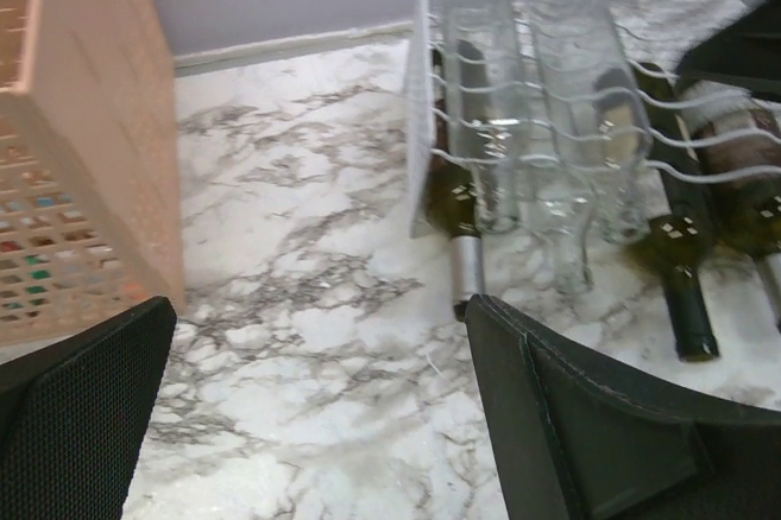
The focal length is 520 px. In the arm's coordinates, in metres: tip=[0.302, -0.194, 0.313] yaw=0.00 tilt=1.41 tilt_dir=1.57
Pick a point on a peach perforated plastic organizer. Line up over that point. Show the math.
Peach perforated plastic organizer: pixel (5, 103)
Going straight down, the gripper lands at: (325, 460)
Error right in the image ≈ -0.144 m
Error up in the image ≈ 0.111 m
Image right, in the arm's axes = (cos(yaw), sin(yaw)) = (cos(0.00), sin(0.00)) = (1.000, 0.000)
Image up, in the arm's axes = (-sin(yaw), cos(yaw)) = (0.000, 1.000)
Move = error right * image right + error up * image up = -0.144 * (1.000, 0.000) + 0.111 * (0.000, 1.000) = (-0.144, 0.111) m
Goal = tip + move = (0.302, -0.194) + (-0.144, 0.111) = (0.158, -0.083) m
Length of the move = sqrt((-0.144)^2 + 0.111^2) = 0.182 m
Lined up before the move (within 0.02 m)? 0.182 >= 0.02, so no
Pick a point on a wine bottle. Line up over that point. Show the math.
Wine bottle: pixel (449, 194)
Going straight down, the gripper lands at: (325, 460)
Error right in the image ≈ 0.107 m
Error up in the image ≈ 0.205 m
Image right, in the arm's axes = (cos(yaw), sin(yaw)) = (cos(0.00), sin(0.00)) = (1.000, 0.000)
Image up, in the arm's axes = (-sin(yaw), cos(yaw)) = (0.000, 1.000)
Move = error right * image right + error up * image up = 0.107 * (1.000, 0.000) + 0.205 * (0.000, 1.000) = (0.107, 0.205) m
Goal = tip + move = (0.302, -0.194) + (0.107, 0.205) = (0.409, 0.011) m
Length of the move = sqrt(0.107^2 + 0.205^2) = 0.231 m
Lined up before the move (within 0.02 m)? 0.231 >= 0.02, so no
